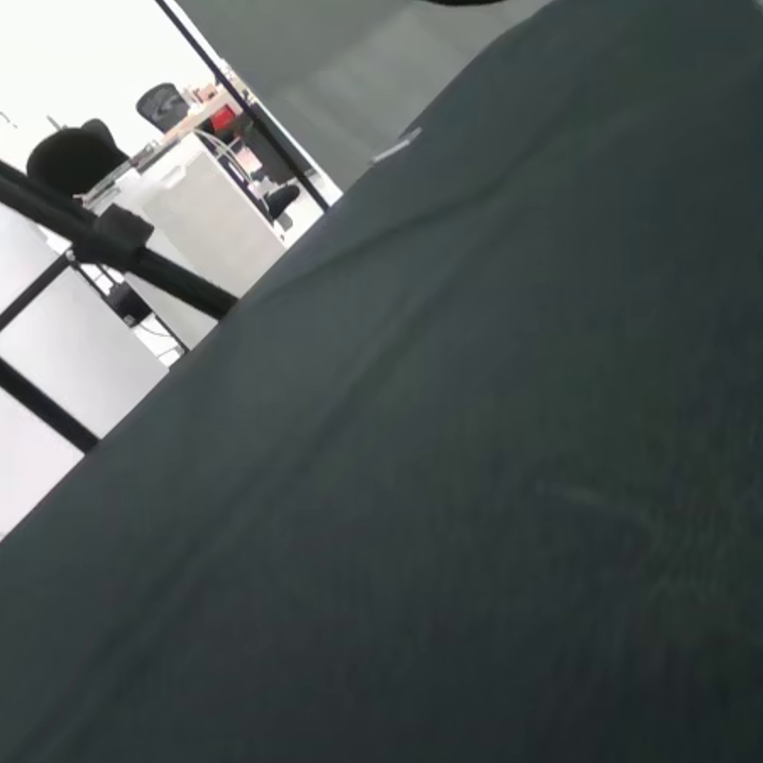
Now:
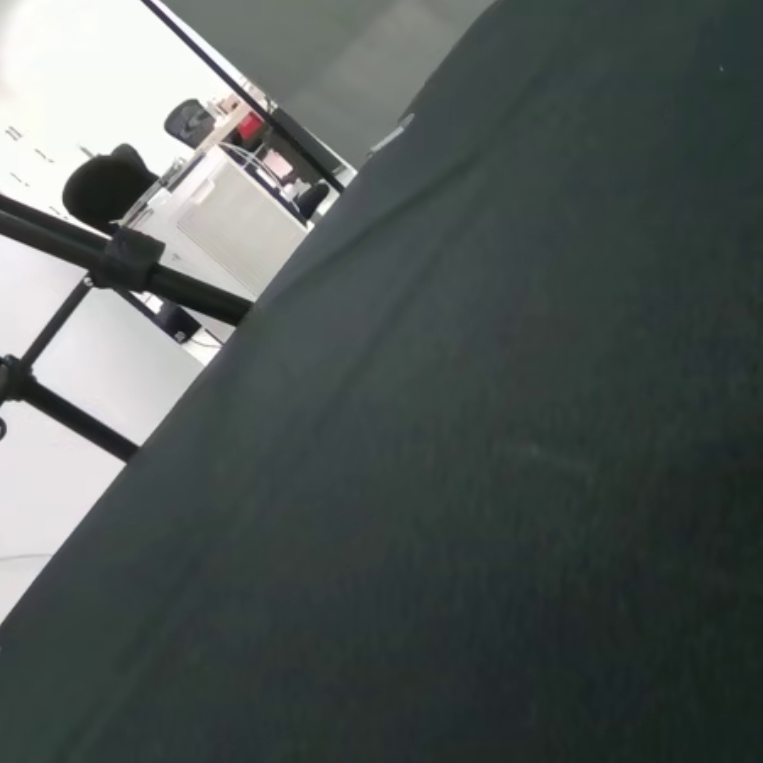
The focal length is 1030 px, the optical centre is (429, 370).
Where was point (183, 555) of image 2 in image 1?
[162, 555]
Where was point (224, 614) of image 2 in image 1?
[213, 625]
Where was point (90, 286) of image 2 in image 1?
[71, 261]
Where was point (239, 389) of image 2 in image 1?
[225, 387]
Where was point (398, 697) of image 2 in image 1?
[430, 743]
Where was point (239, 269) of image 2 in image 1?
[201, 260]
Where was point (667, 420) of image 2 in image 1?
[745, 483]
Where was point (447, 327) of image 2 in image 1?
[472, 352]
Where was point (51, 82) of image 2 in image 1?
[27, 47]
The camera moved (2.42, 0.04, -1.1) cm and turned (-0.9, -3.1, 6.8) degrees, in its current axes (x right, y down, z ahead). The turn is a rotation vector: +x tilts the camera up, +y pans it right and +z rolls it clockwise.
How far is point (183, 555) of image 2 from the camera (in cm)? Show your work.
In image 1: (162, 555)
Lens distortion: small
Corrected for the turn = (162, 555) rotated by (0.9, 3.1, -6.8) degrees = (244, 563)
Shift in x = 244 - 183 = 61 px
Pixels from centre = 244 - 429 = -185 px
Depth = (focal length × move right - pixels from centre × move ahead) / shift = (1030 × 2.42 - (-185) × (-1.1)) / 61 = (2492.6 - 203.5) / 61 = 2289.1 / 61 = 37.5 cm
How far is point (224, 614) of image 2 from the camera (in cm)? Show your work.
In image 1: (213, 625)
Lens distortion: small
Corrected for the turn = (213, 625) rotated by (0.9, 3.1, -6.8) degrees = (301, 626)
Shift in x = 301 - 224 = 77 px
Pixels from centre = 301 - 429 = -128 px
Depth = (focal length × move right - pixels from centre × move ahead) / shift = (1030 × 2.42 - (-128) × (-1.1)) / 77 = (2492.6 - 140.8) / 77 = 2351.8 / 77 = 30.5 cm
